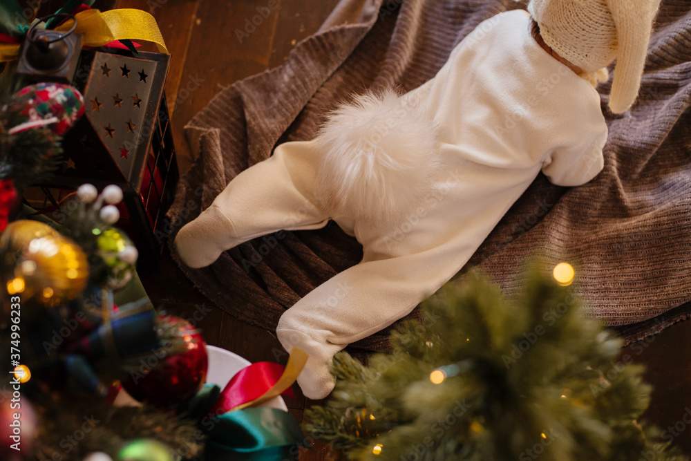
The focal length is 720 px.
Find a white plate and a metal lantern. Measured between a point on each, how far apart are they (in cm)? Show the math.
White plate: at (213, 376), depth ≈ 80.9 cm
Metal lantern: at (122, 139), depth ≈ 85.7 cm
Offset across the image ≈ 29.4 cm
Depth offset = 85.7 − 80.9 = 4.8 cm
Straight-line distance = √(offset across the image² + depth offset²) = √(29.4² + 4.8²) = 29.8 cm
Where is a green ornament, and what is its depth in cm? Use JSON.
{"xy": [117, 257], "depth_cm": 56.9}
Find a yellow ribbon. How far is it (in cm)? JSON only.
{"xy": [282, 381], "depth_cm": 70.2}
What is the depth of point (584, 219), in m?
1.152
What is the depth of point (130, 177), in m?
0.861
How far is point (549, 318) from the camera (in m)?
0.540
